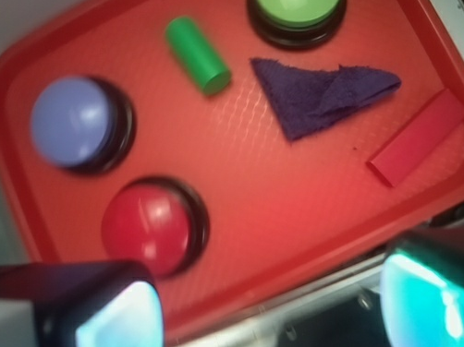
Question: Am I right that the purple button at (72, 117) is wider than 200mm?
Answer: No.

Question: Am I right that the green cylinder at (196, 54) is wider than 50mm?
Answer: No.

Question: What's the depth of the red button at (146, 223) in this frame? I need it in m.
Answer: 0.227

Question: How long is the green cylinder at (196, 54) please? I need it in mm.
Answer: 73

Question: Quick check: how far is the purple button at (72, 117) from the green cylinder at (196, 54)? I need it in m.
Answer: 0.115

